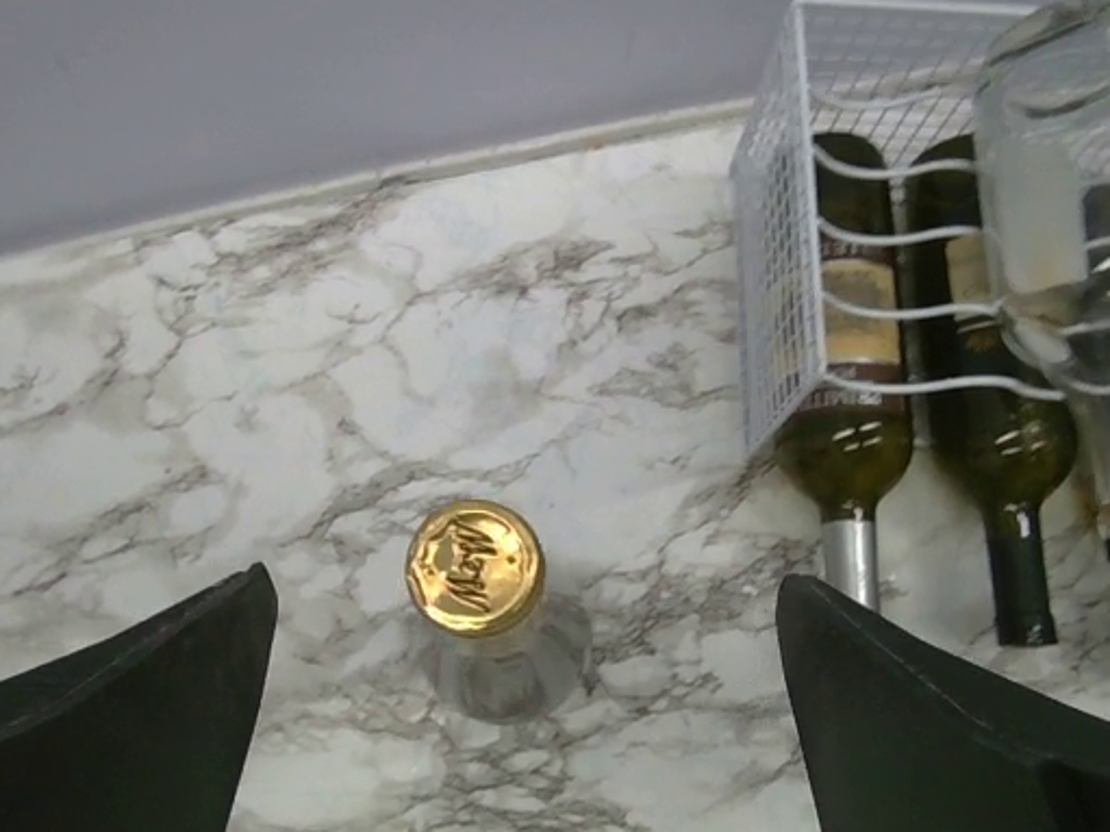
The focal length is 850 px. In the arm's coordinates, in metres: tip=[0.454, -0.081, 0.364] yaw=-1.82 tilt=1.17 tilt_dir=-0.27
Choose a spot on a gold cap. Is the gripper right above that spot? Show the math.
Gold cap: pixel (476, 565)
Where the gripper would land: (524, 610)
Error right in the image ~ -0.009 m
Error up in the image ~ 0.009 m
Image right, in the arm's axes = (cos(yaw), sin(yaw)) = (cos(-1.82), sin(-1.82)) = (-0.247, -0.969)
Image up, in the arm's axes = (-sin(yaw), cos(yaw)) = (0.969, -0.247)
Move = error right * image right + error up * image up = -0.009 * (-0.247, -0.969) + 0.009 * (0.969, -0.247) = (0.011, 0.006) m
New position = tip + move = (0.454, -0.081) + (0.011, 0.006) = (0.465, -0.075) m
Distance to move = sqrt(0.011**2 + 0.006**2) = 0.013 m
Lined up (within 0.02 m)? 0.013 < 0.02, so yes
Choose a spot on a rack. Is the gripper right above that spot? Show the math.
Rack: pixel (883, 70)
Where the gripper would land: (524, 610)
Error right in the image ~ 0.192 m
Error up in the image ~ 0.321 m
Image right, in the arm's axes = (cos(yaw), sin(yaw)) = (cos(-1.82), sin(-1.82)) = (-0.247, -0.969)
Image up, in the arm's axes = (-sin(yaw), cos(yaw)) = (0.969, -0.247)
Move = error right * image right + error up * image up = 0.192 * (-0.247, -0.969) + 0.321 * (0.969, -0.247) = (0.264, -0.265) m
New position = tip + move = (0.454, -0.081) + (0.264, -0.265) = (0.718, -0.346) m
Distance to move = sqrt(0.264**2 + (-0.265)**2) = 0.374 m
Lined up (within 0.02 m)? 0.374 >= 0.02, so no
